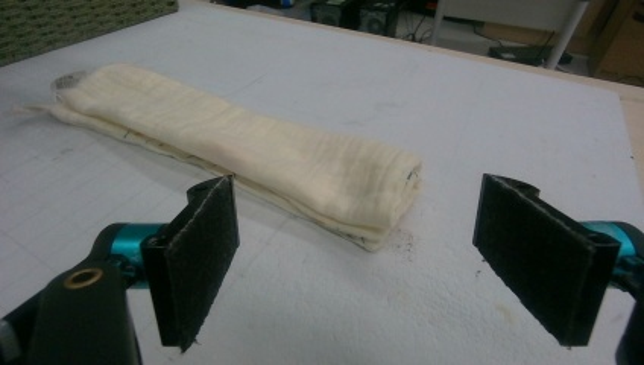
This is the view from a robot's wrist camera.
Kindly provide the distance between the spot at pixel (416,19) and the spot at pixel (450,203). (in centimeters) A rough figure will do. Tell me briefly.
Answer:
262 centimeters
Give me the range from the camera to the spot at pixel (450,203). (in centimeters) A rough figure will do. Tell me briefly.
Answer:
Roughly 21 centimeters.
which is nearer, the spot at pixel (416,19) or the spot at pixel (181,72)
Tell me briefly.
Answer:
The spot at pixel (181,72), it seems.
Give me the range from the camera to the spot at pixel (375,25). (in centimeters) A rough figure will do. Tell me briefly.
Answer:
Looks like 165 centimeters.
